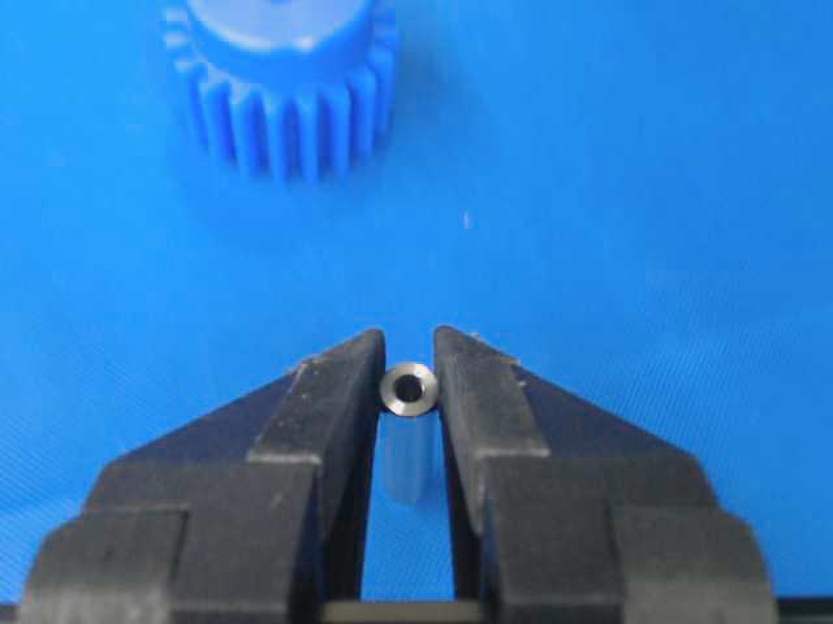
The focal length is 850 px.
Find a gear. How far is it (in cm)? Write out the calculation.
Position in the image: (284, 81)
Opposite edges: (178, 90), (393, 90)
Size in pixels = 393 - 178 = 215 px
Actual size ≈ 5.8 cm
Depth = focal length × actual size / size in pixels = 850 × 5.8 / 215 = 22.9 cm
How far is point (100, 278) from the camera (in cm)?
22.3
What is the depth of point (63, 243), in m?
0.23
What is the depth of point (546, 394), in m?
0.11
